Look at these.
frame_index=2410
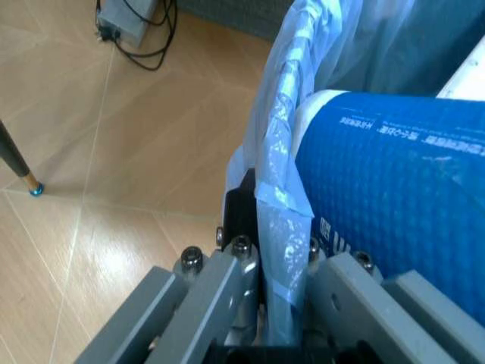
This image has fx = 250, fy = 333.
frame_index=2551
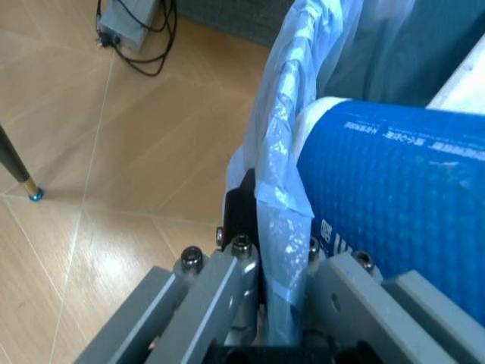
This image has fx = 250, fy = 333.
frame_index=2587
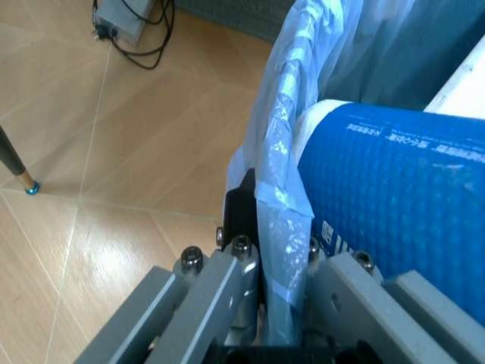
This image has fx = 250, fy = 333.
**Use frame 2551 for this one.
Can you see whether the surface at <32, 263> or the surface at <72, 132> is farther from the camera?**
surface at <72, 132>

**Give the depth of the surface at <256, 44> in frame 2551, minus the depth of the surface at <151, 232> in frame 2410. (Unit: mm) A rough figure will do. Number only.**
294

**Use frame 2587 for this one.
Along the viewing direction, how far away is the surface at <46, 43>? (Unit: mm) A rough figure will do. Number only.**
835

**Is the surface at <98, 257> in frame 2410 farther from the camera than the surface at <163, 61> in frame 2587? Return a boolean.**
False

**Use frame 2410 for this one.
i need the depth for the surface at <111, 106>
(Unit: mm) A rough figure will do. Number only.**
844

